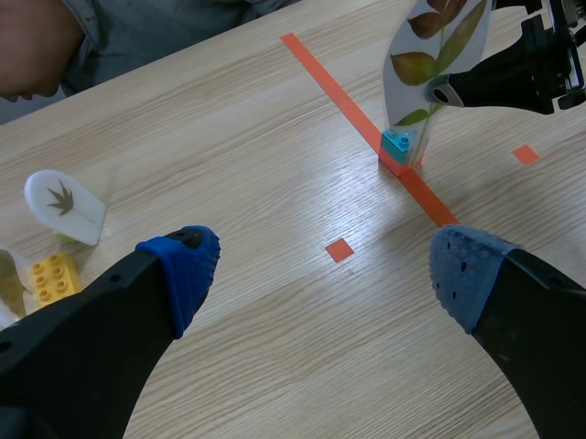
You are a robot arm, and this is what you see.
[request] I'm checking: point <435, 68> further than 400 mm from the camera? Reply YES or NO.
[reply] NO
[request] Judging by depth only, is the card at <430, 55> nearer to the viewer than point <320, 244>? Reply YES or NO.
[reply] YES
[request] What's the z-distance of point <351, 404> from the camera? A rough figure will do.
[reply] Looks like 277 mm.
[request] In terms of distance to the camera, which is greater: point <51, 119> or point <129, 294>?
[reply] point <51, 119>
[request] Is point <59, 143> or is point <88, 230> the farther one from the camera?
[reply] Point <59, 143> is further.
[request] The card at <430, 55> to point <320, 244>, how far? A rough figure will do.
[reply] approx 183 mm
